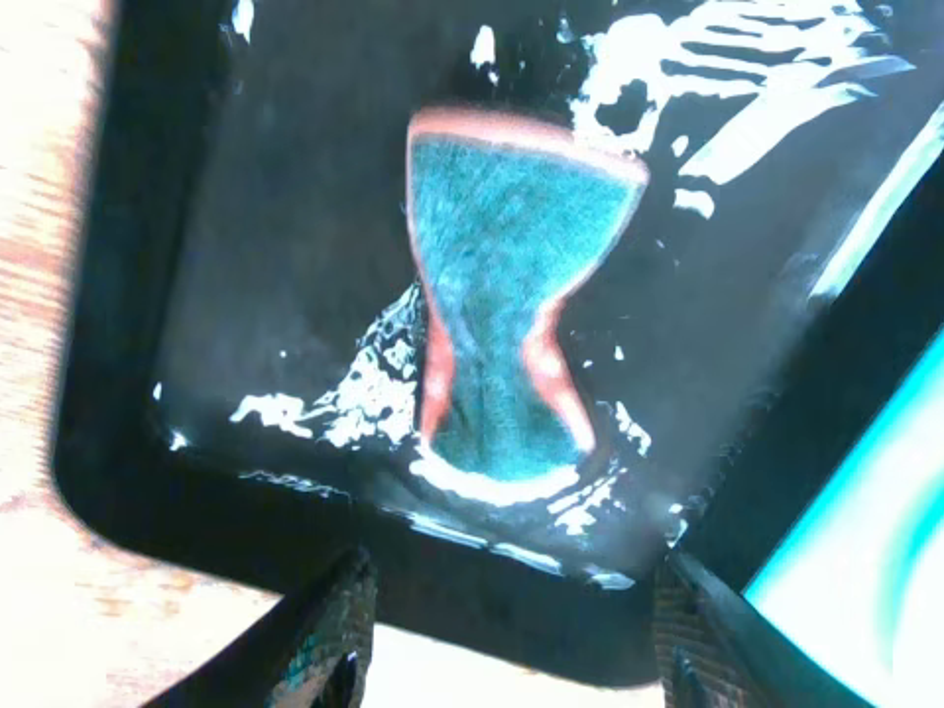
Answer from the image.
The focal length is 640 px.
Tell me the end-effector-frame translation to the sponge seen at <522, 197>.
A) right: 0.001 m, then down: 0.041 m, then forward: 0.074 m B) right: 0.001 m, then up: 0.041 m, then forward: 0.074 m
B)
